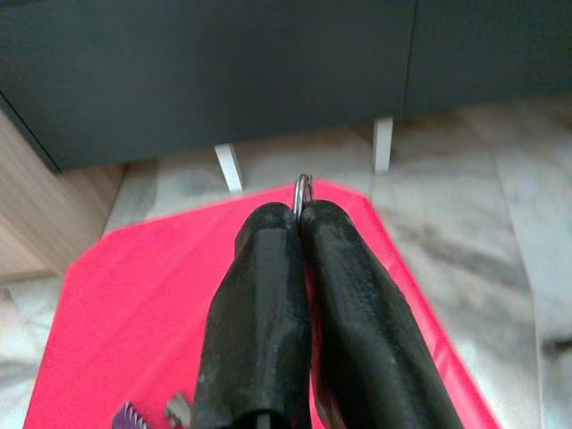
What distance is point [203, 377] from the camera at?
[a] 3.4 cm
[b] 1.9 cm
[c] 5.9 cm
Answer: c
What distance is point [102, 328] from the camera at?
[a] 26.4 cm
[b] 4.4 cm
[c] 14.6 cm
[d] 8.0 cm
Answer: a
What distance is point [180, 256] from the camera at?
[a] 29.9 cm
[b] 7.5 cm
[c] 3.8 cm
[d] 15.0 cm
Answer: a
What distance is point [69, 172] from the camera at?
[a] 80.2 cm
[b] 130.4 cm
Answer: a
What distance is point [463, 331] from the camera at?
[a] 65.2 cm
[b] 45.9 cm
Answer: a
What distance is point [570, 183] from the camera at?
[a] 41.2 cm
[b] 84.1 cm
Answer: b
